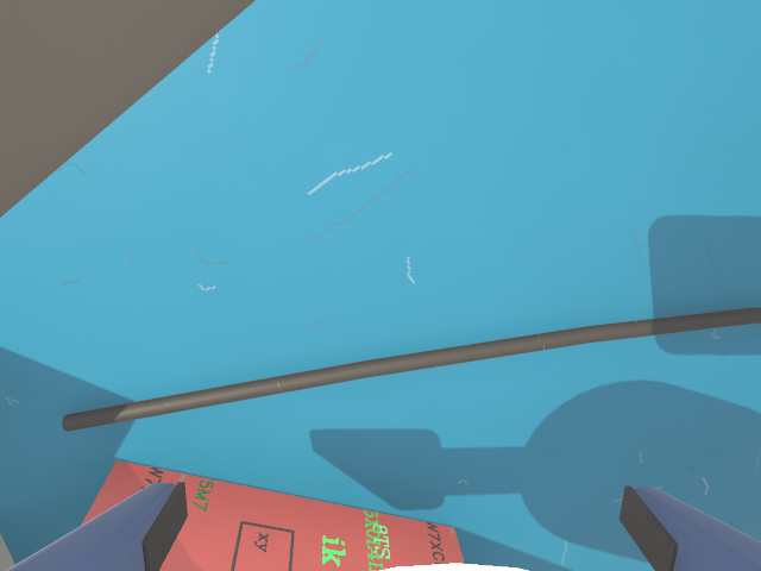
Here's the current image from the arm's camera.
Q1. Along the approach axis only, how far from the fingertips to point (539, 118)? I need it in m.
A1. 0.032 meters from the fingertips.

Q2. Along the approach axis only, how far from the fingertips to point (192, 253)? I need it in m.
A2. 0.031 meters from the fingertips.

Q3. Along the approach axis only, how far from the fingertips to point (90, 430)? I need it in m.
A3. 0.038 meters from the fingertips.

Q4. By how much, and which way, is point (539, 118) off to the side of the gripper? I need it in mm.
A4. It's 37 millimeters right.

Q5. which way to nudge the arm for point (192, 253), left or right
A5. I'd say left.

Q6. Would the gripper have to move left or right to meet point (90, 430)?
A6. Left, I think.

